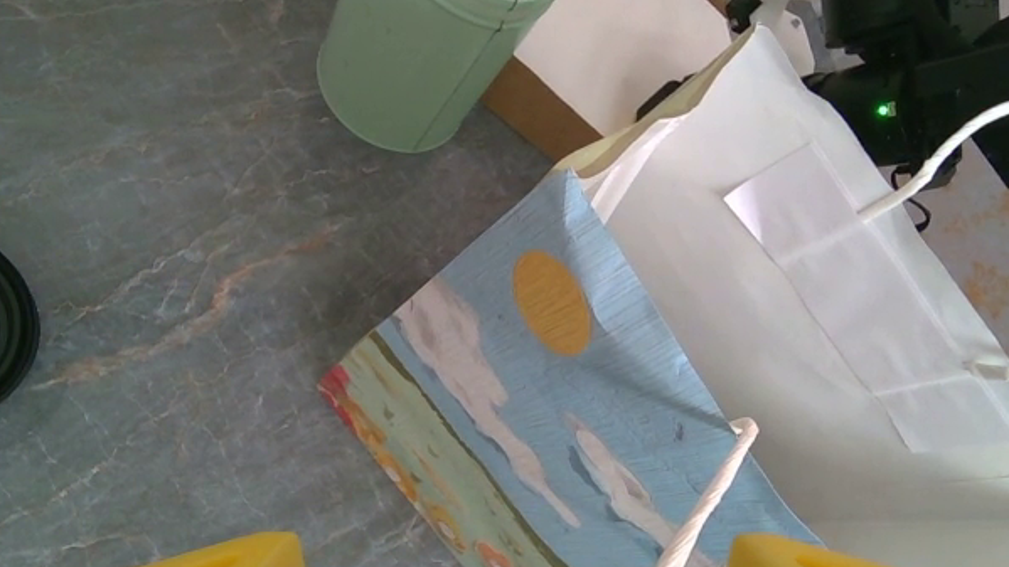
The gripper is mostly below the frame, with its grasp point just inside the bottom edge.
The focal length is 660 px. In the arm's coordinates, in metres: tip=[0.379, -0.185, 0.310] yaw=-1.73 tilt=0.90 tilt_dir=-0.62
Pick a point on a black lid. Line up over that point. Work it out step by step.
Black lid: at (5, 317)
Going straight down, the gripper lands at: (244, 546)
Offset right in the picture ≈ -0.116 m
Offset up in the picture ≈ 0.096 m
Picture right, in the arm's axes = (cos(yaw), sin(yaw)) = (cos(-1.73), sin(-1.73)) = (-0.159, -0.987)
Picture up, in the arm's axes = (-sin(yaw), cos(yaw)) = (0.987, -0.159)
Move = offset right * picture right + offset up * picture up = -0.116 * (-0.159, -0.987) + 0.096 * (0.987, -0.159) = (0.113, 0.099) m
Goal = tip + move = (0.379, -0.185) + (0.113, 0.099) = (0.492, -0.086) m
Length of the move = sqrt(0.113^2 + 0.099^2) = 0.150 m
Lined up already (within 0.02 m)? 0.150 >= 0.02, so no
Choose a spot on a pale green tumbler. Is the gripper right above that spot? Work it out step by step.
Pale green tumbler: at (418, 42)
Going straight down, the gripper lands at: (244, 546)
Offset right in the picture ≈ 0.044 m
Offset up in the picture ≈ 0.254 m
Picture right, in the arm's axes = (cos(yaw), sin(yaw)) = (cos(-1.73), sin(-1.73)) = (-0.159, -0.987)
Picture up, in the arm's axes = (-sin(yaw), cos(yaw)) = (0.987, -0.159)
Move = offset right * picture right + offset up * picture up = 0.044 * (-0.159, -0.987) + 0.254 * (0.987, -0.159) = (0.244, -0.084) m
Goal = tip + move = (0.379, -0.185) + (0.244, -0.084) = (0.623, -0.269) m
Length of the move = sqrt(0.244^2 + (-0.084)^2) = 0.258 m
Lined up (within 0.02 m)? 0.258 >= 0.02, so no
